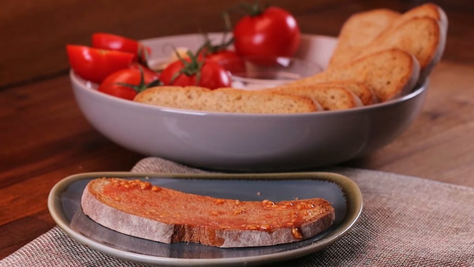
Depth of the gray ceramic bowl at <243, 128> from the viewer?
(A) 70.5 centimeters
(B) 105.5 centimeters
A
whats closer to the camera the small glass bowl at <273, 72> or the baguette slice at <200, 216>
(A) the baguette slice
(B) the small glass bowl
A
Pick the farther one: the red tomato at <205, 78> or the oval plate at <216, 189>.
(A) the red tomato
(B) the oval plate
A
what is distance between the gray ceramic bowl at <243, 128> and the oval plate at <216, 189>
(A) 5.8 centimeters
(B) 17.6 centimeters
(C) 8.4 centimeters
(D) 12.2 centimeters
A
